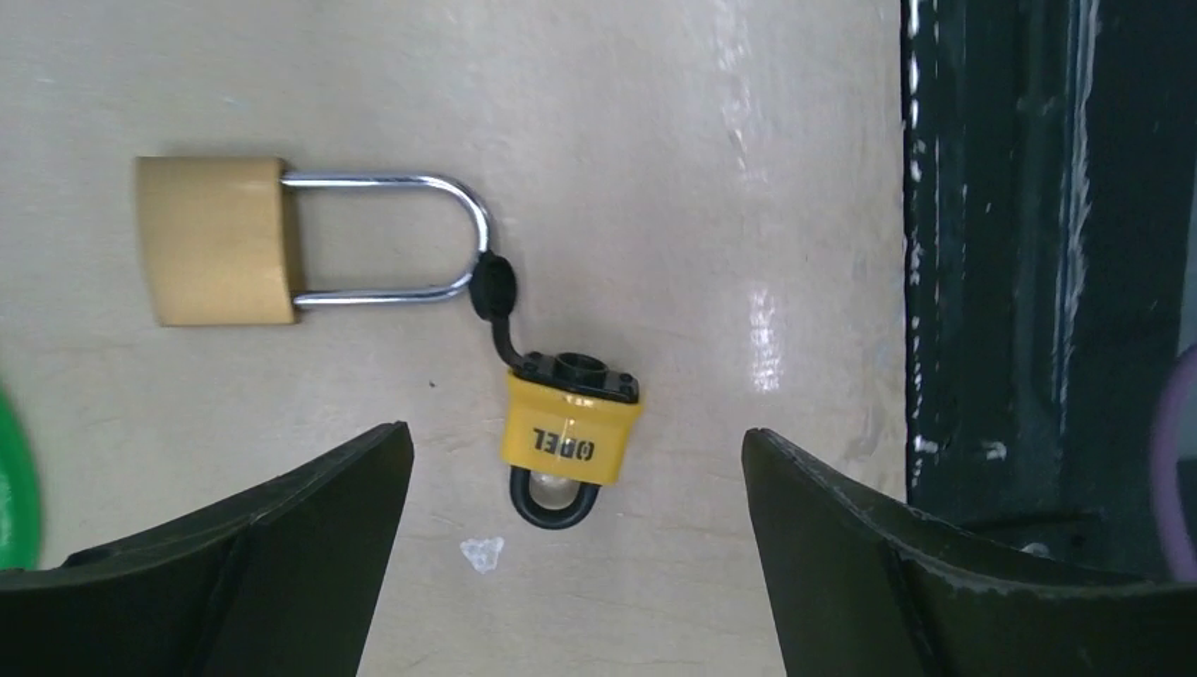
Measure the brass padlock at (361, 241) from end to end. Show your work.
Physical span ≈ 11.2 cm
Endpoints: (140, 241), (489, 241)
Span in the image = 489 - 140 = 349 px
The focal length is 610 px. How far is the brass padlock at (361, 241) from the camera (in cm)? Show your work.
Depth = focal length × physical span / span in the image = 610 × 11.2 / 349 = 19.6 cm
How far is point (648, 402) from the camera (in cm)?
23.9
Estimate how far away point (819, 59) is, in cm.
21.9
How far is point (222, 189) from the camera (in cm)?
19.6
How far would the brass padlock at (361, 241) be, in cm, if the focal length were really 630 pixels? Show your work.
Depth = focal length × physical span / span in the image = 630 × 11.2 / 349 = 20.2 cm
